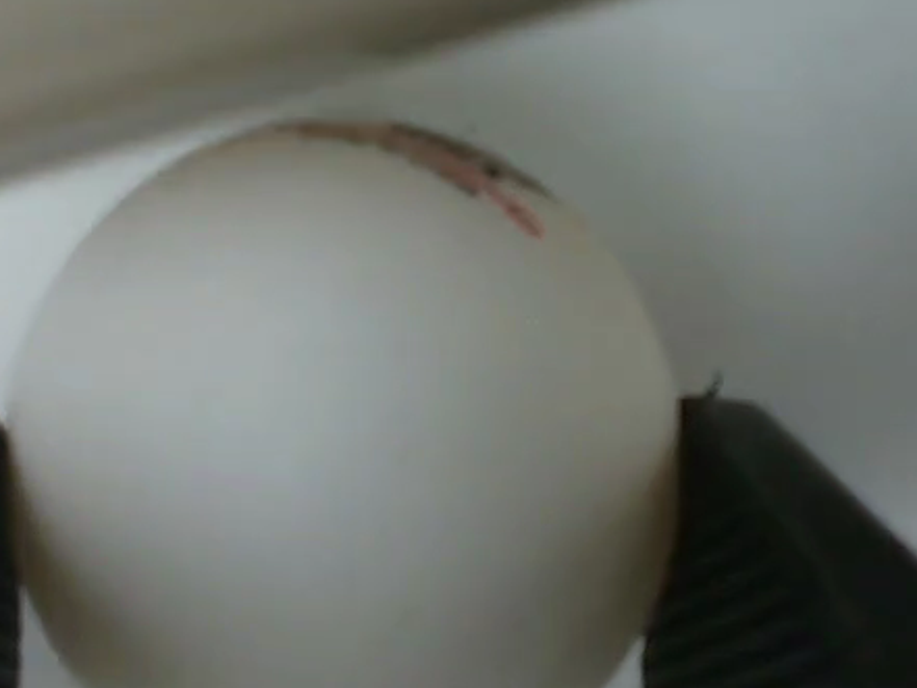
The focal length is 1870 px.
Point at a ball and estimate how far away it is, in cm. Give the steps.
Pixel: (350, 400)
Opposite edges: (15, 458), (672, 458)
Size in the image = 672 - 15 = 657 px
Real size: about 3.7 cm
Distance = focal length * real size / size in the image = 1870 * 3.7 / 657 = 10.5 cm
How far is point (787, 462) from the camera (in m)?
0.106
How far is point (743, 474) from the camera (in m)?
0.104
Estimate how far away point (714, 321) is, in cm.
14.1
